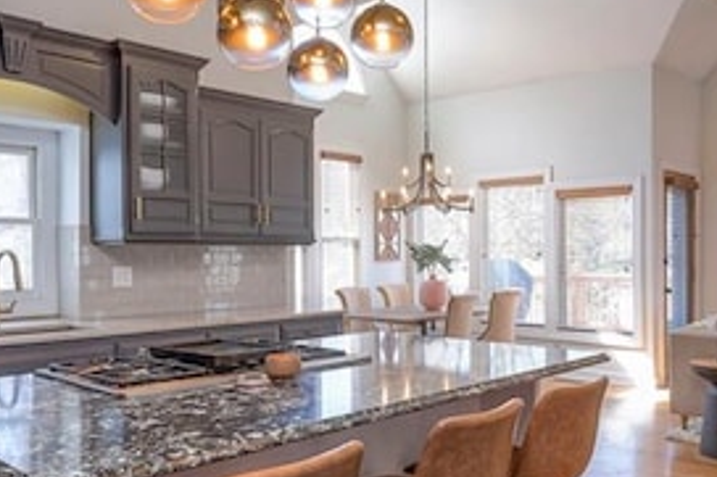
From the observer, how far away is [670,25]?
6.77m

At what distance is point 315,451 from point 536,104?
662 cm

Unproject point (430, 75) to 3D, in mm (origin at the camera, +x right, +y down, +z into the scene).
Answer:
(800, -1815, 8409)

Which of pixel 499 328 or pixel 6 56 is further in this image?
pixel 499 328

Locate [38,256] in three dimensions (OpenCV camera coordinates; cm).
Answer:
(-186, 11, 431)

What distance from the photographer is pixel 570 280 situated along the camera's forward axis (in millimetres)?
7848

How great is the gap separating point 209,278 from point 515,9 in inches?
160

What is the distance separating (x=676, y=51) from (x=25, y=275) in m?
6.18

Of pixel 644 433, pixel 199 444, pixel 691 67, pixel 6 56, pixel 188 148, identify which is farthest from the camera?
pixel 691 67

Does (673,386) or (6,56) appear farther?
(673,386)

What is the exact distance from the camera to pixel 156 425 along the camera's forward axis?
161 cm

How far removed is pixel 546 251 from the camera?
7.88m

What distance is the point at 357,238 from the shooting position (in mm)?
8269

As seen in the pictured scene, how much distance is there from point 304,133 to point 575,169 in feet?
11.7

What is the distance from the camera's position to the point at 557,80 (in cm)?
787

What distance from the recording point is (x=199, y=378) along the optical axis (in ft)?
7.00

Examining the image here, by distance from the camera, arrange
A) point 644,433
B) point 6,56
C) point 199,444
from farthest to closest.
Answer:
point 644,433, point 6,56, point 199,444

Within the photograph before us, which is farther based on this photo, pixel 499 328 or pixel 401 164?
pixel 401 164

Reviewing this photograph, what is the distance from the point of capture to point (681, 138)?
7788 millimetres

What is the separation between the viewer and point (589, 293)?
776 centimetres

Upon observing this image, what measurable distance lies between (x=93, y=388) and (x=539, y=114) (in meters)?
6.78

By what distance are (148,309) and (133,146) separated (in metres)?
1.05

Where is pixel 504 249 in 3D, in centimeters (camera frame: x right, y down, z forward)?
(161, 12, 834)
